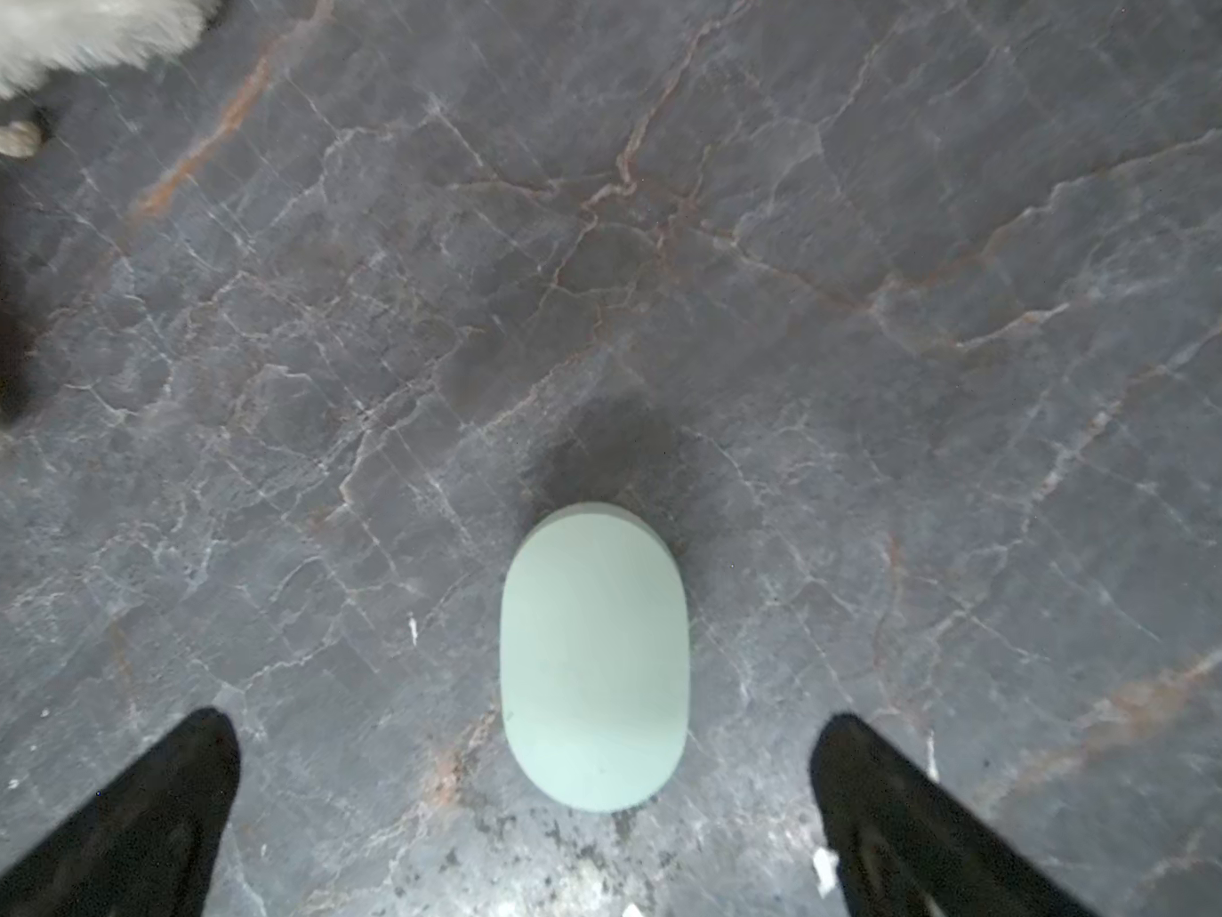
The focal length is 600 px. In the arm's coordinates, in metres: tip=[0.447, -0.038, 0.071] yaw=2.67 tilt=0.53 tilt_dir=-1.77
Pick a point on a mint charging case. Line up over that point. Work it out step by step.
Mint charging case: at (592, 660)
Where the gripper would land: (548, 658)
Gap right in the image ≈ 0.009 m
Gap up in the image ≈ -0.001 m
Image right, in the arm's axes = (cos(yaw), sin(yaw)) = (cos(2.67), sin(2.67)) = (-0.891, 0.454)
Image up, in the arm's axes = (-sin(yaw), cos(yaw)) = (-0.454, -0.891)
Move = gap right · image right + gap up · image up = 0.009 · (-0.891, 0.454) + (-0.001) · (-0.454, -0.891) = (-0.008, 0.005) m
New position = tip + move = (0.447, -0.038) + (-0.008, 0.005) = (0.439, -0.033) m
Length of the move = √((-0.008)² + 0.005²) = 0.009 m
Lined up before the move (within 0.02 m)? 0.009 < 0.02, so yes
